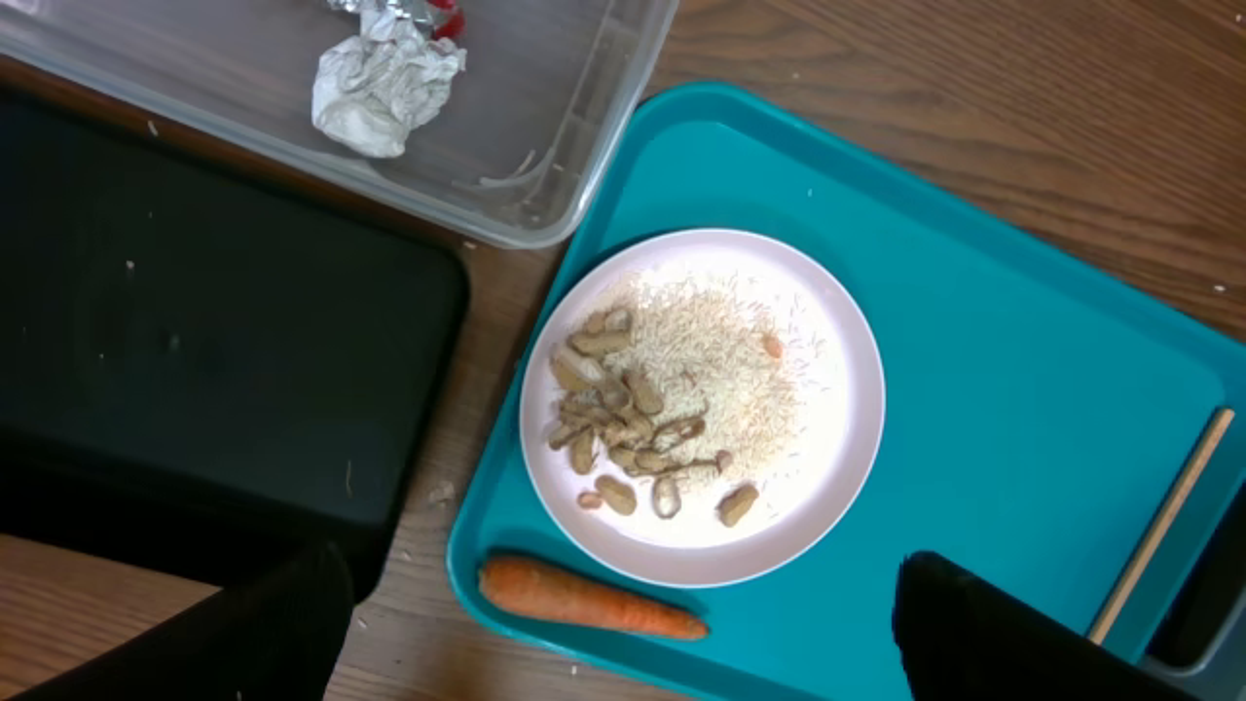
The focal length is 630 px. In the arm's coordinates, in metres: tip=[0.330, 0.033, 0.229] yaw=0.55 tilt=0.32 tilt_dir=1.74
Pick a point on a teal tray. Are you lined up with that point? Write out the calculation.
Teal tray: pixel (1062, 382)
Spot straight below the gripper: (569, 348)
Gap right in the picture ≈ 0.279 m
Gap up in the picture ≈ -0.025 m
Picture right, in the arm's axes = (cos(yaw), sin(yaw)) = (cos(0.55), sin(0.55)) = (0.853, 0.523)
Picture up, in the arm's axes = (-sin(yaw), cos(yaw)) = (-0.523, 0.853)
Move = gap right × picture right + gap up × picture up = 0.279 × (0.853, 0.523) + (-0.025) × (-0.523, 0.853) = (0.251, 0.125) m
Target = tip + move = (0.330, 0.033) + (0.251, 0.125) = (0.581, 0.158) m
Distance to move = √(0.251² + 0.125²) = 0.280 m
Lined up (within 0.02 m)? 0.280 ≥ 0.02, so no
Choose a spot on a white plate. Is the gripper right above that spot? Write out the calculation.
White plate: pixel (703, 555)
Spot straight below the gripper: (569, 348)
Gap right in the picture ≈ 0.071 m
Gap up in the picture ≈ -0.115 m
Picture right, in the arm's axes = (cos(yaw), sin(yaw)) = (cos(0.55), sin(0.55)) = (0.853, 0.523)
Picture up, in the arm's axes = (-sin(yaw), cos(yaw)) = (-0.523, 0.853)
Move = gap right × picture right + gap up × picture up = 0.071 × (0.853, 0.523) + (-0.115) × (-0.523, 0.853) = (0.121, -0.061) m
Target = tip + move = (0.330, 0.033) + (0.121, -0.061) = (0.451, -0.028) m
Distance to move = √(0.121² + (-0.061)²) = 0.136 m
Lined up (within 0.02 m)? 0.136 ≥ 0.02, so no
